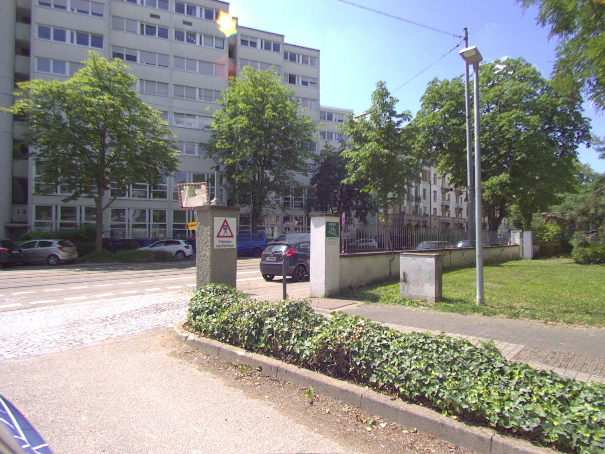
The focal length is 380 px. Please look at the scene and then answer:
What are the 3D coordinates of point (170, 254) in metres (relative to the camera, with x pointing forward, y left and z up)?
(25.23, 8.74, -1.79)

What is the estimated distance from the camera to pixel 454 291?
334 inches

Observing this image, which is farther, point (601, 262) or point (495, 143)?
point (495, 143)

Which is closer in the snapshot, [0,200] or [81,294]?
[81,294]

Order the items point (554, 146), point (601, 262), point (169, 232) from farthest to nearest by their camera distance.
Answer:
point (169, 232) > point (554, 146) > point (601, 262)

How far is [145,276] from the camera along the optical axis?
50.4 feet

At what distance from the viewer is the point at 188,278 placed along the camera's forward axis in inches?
574

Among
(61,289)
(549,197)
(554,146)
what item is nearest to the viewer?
(61,289)

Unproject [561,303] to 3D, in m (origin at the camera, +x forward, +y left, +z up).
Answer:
(6.93, -4.82, -1.38)

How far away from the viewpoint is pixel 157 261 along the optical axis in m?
24.5

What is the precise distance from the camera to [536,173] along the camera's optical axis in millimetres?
25777

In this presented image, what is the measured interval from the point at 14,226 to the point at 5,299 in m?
26.5

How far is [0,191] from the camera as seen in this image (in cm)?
2993

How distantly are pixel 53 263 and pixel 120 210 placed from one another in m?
15.4

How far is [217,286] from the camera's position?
12.4 meters

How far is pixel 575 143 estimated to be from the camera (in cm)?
2977

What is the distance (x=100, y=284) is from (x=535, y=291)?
42.3ft

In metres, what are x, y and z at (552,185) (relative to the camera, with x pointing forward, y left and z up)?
(30.36, -20.34, 3.29)

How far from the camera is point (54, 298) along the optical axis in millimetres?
10110

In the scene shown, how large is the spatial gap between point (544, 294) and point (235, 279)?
21.0 feet

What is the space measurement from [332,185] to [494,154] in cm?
1555

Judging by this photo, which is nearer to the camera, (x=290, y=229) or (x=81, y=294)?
(x=81, y=294)

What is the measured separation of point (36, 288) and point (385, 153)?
14261 mm
